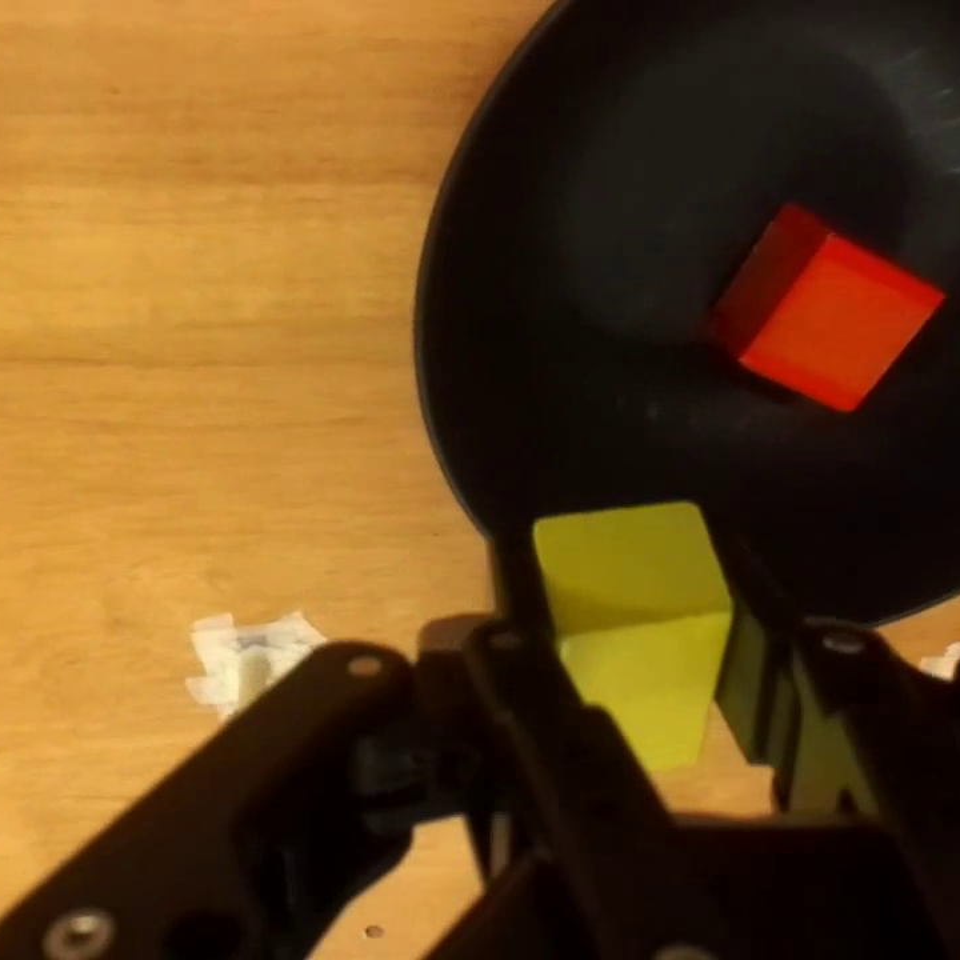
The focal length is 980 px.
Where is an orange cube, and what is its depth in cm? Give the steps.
Pixel: (819, 318)
Endpoints: (740, 267), (893, 359)
Size in pixels = √((893 − 740)² + (359 − 267)²) = 179 px
Physical size ≈ 4.4 cm
Depth = focal length × physical size / size in pixels = 980 × 4.4 / 179 = 24.1 cm
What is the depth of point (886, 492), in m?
0.257
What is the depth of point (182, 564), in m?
0.305
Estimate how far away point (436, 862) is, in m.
0.384
